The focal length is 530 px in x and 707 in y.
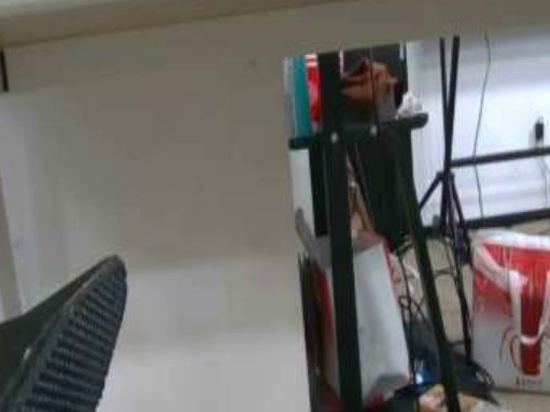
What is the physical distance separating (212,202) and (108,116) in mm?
193

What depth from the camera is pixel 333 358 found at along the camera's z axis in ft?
3.78

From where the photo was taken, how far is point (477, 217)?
297.9cm

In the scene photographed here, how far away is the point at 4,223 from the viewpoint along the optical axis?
77.2 centimetres

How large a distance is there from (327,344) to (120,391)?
0.47m

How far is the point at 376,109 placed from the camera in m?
0.99

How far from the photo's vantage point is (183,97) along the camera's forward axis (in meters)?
0.84

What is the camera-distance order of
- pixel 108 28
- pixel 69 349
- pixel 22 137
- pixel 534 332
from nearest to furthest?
pixel 69 349 < pixel 108 28 < pixel 22 137 < pixel 534 332

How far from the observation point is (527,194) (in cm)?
299.0

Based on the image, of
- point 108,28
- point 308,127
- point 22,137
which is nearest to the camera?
point 108,28

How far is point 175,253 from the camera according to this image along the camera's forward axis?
2.831 feet

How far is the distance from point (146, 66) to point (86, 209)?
9.45 inches

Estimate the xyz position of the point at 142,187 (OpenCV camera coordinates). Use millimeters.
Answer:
(-208, -20, 851)

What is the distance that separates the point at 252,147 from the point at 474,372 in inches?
31.69

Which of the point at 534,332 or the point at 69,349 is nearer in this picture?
the point at 69,349

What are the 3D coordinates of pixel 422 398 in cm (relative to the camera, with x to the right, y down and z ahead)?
(34.0, 33.0, 117.2)

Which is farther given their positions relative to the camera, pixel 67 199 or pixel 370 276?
pixel 370 276

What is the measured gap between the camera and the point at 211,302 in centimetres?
87.3

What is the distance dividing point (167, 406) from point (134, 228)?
9.21 inches

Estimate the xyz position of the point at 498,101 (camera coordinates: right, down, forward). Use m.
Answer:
(1.300, -0.447, 2.961)

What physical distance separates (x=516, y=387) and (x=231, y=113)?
0.98 metres

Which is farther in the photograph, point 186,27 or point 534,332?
point 534,332

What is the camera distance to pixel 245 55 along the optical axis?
2.339 feet
